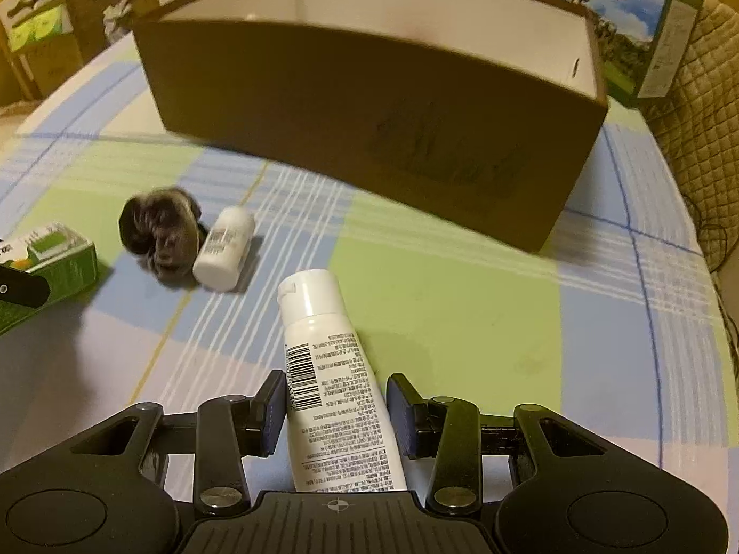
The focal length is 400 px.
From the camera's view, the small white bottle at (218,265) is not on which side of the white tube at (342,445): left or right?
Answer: Right.
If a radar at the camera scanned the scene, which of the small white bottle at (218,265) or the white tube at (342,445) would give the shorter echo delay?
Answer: The white tube.
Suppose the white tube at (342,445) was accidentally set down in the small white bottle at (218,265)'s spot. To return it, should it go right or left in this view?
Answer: Right.
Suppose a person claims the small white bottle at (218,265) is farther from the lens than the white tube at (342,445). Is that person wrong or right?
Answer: Right.
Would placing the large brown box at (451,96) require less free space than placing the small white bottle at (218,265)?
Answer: No.
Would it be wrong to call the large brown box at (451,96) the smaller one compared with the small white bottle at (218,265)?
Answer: Yes.
